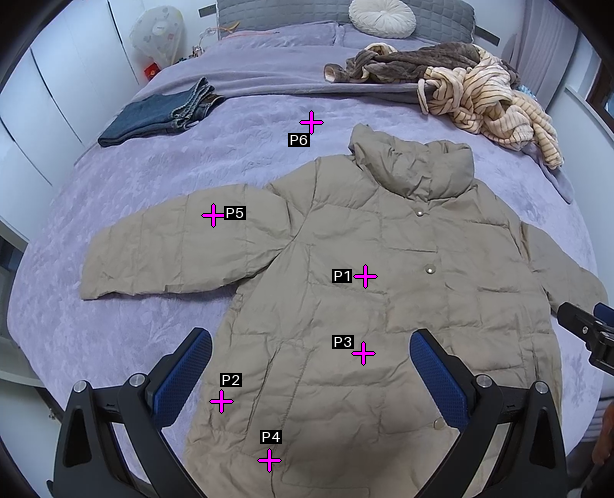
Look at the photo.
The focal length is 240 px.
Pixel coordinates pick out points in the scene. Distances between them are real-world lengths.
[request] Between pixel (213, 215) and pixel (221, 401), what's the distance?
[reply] Straight line: 26 cm.
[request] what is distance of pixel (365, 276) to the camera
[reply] Depth: 30 cm.
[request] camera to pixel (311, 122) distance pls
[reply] Roughly 47 cm from the viewpoint.
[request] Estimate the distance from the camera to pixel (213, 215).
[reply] I'd say 33 cm.
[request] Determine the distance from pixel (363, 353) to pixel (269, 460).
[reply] Approximately 17 cm.
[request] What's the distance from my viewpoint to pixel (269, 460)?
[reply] Approximately 19 cm.
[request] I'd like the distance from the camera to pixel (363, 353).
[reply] Estimated at 25 cm.
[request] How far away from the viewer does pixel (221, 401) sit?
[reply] 22 cm.
